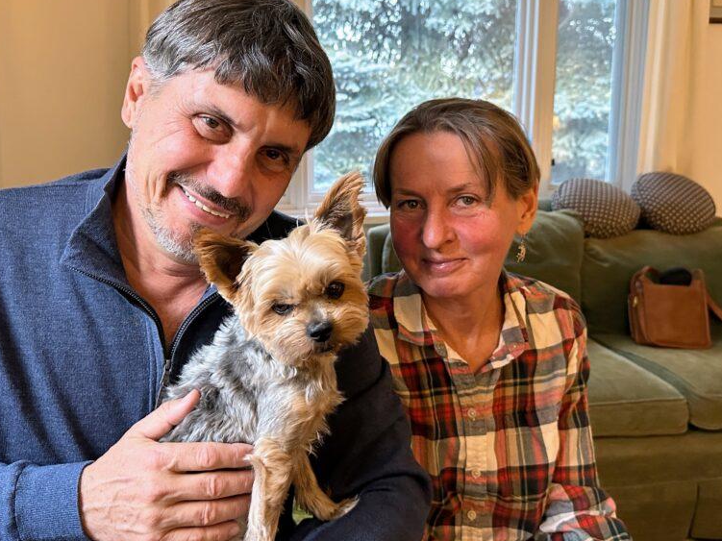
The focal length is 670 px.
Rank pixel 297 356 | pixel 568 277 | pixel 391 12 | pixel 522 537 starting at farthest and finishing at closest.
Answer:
1. pixel 391 12
2. pixel 568 277
3. pixel 522 537
4. pixel 297 356

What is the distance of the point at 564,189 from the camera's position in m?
3.90

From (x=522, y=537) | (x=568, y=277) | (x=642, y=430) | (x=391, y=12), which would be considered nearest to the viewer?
(x=522, y=537)

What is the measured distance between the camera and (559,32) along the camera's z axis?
4.59 meters

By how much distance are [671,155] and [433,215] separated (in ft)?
11.1

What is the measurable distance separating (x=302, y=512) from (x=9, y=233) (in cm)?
69

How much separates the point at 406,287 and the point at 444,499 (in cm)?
48

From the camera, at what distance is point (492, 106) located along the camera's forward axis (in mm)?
1493

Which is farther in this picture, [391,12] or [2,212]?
[391,12]

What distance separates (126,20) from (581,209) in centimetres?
267

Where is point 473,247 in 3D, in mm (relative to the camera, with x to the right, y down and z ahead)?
(237, -49, 1436)

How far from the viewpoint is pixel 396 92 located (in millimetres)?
4394

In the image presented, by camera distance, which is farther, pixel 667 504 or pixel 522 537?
pixel 667 504

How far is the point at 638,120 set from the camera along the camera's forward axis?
4.49m

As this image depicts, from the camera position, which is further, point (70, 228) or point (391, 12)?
point (391, 12)

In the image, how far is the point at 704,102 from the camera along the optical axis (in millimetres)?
4445

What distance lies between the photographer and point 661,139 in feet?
13.9

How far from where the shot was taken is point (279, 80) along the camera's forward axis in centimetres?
103

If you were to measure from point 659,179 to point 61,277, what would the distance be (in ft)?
12.2

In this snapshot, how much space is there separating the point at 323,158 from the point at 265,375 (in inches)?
137

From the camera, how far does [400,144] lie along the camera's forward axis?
1499 mm

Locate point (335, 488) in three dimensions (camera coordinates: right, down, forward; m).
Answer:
(-0.05, 0.40, 1.22)

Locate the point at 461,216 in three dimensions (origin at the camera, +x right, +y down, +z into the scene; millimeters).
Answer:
(214, -114, 1442)
